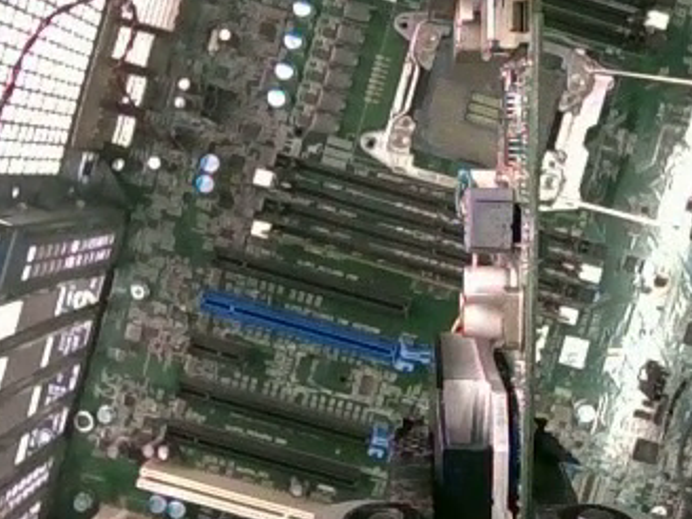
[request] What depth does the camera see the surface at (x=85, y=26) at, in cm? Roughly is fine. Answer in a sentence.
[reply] Its depth is about 33 cm.
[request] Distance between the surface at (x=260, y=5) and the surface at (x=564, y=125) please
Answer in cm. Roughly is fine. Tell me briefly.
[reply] Around 15 cm.
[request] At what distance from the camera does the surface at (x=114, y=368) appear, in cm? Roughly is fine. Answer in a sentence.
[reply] The depth is 39 cm.
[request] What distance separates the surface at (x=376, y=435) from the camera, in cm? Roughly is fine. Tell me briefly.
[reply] 38 cm from the camera.
